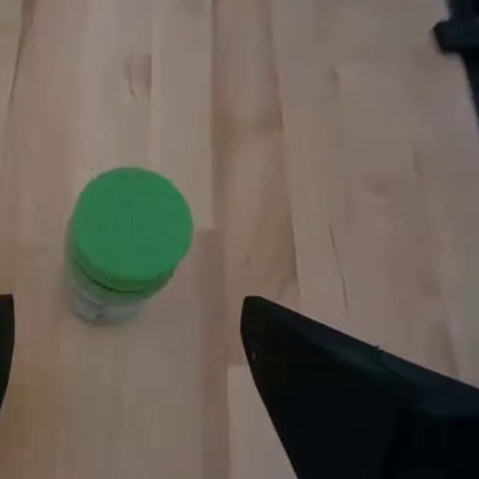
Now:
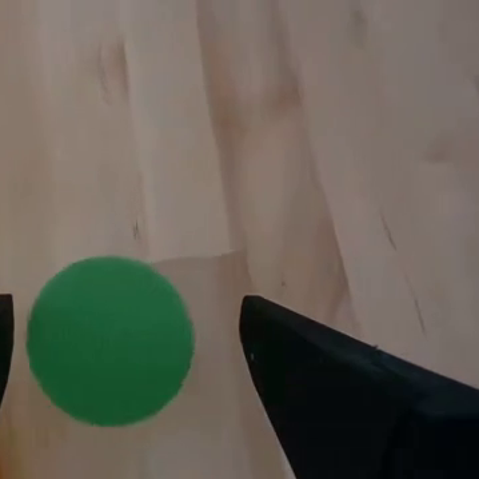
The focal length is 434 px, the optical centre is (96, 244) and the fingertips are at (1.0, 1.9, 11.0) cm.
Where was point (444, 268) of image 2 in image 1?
[371, 273]
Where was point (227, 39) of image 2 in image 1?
[233, 68]
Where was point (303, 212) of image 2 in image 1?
[271, 210]
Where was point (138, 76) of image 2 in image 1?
[159, 83]
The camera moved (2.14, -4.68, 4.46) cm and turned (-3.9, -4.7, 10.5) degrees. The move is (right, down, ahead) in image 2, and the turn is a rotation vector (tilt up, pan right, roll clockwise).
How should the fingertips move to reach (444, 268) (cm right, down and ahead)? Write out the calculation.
Match in image 1: (371, 273)
Lens distortion: small
Without the rotation = (371, 273) rotated by (3.9, 4.7, -10.5) degrees = (422, 187)
Parallax in y = 187 - 268 = -81 px
Pixels from centre = 187 - 244 = -57 px
Depth = (focal length * move down - pixels from centre * move ahead) / parallax = (434 * (-4.68) - (-57) * 4.46) / (-81) = (-2031.12 - (-254.22)) / (-81) = -1776.9 / (-81) = 21.9 cm
Right of the camera ≈ 17.9 cm
Down from the camera ≈ 1.3 cm
From the fingertips = (right, down, depth) - fingertips = (17.9, 1.3, 21.9) - (1.0, 1.9, 11.0) = (16.9, -0.6, 10.9) cm
Between the fingers? no
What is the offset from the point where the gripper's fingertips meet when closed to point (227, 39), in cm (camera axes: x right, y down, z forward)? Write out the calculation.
Match in image 1: (233, 68)
Lens distortion: small
Without the rotation = (233, 68) rotated by (3.9, 4.7, -10.5) degrees = (239, 0)
Parallax in y = 0 - 39 = -39 px
Pixels from centre = 0 - 244 = -244 px
Depth = (focal length * move down - pixels from centre * move ahead) / parallax = (434 * (-4.68) - (-244) * 4.46) / (-39) = (-2031.12 - (-1088.24)) / (-39) = -942.88 / (-39) = 24.2 cm
Right of the camera ≈ 7.4 cm
Down from the camera ≈ -11.5 cm
From the fingertips = (right, down, depth) - fingertips = (7.4, -11.5, 24.2) - (1.0, 1.9, 11.0) = (6.4, -13.4, 13.2) cm
Between the fingers? no
